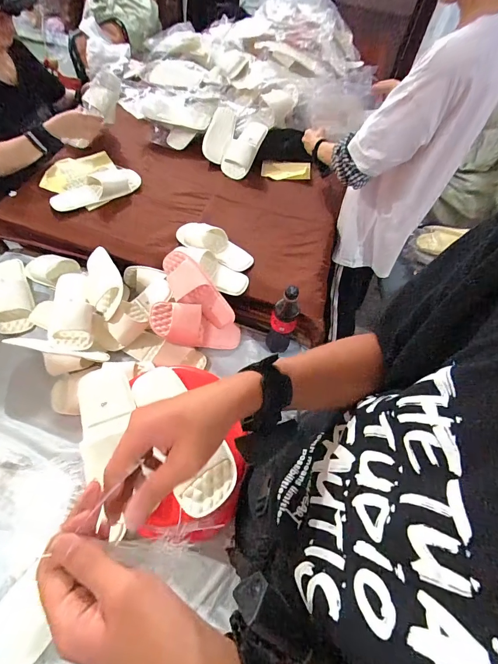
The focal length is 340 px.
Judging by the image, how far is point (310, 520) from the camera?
0.37 metres

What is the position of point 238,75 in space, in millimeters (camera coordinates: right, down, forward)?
(-41, -987, 1268)

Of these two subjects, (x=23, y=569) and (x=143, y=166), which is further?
(x=143, y=166)

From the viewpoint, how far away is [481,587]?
0.683 ft

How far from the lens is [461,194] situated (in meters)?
1.85

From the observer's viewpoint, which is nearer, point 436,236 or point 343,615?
point 343,615

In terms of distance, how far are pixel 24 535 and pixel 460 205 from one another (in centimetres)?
221.1

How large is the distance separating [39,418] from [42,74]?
1.15 meters

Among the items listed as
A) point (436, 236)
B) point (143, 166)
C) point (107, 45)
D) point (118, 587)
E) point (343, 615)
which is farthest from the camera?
point (107, 45)

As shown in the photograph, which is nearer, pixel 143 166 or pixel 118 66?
pixel 143 166

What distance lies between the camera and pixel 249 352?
0.93 meters

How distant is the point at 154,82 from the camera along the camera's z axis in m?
1.24

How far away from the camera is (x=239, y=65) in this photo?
1.27m

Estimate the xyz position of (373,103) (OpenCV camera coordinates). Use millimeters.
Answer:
(510, -937, 1374)

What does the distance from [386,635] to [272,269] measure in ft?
2.60

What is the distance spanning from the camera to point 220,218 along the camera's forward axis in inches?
38.94

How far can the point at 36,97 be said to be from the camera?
1.12 meters

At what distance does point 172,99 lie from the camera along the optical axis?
1164 millimetres

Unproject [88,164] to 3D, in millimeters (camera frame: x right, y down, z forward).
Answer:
(-539, -562, 1108)

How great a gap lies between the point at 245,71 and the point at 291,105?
0.24 metres

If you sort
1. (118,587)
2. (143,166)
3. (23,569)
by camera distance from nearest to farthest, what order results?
(118,587), (23,569), (143,166)

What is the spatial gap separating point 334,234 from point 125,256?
0.62 metres

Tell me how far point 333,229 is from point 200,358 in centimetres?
57.3
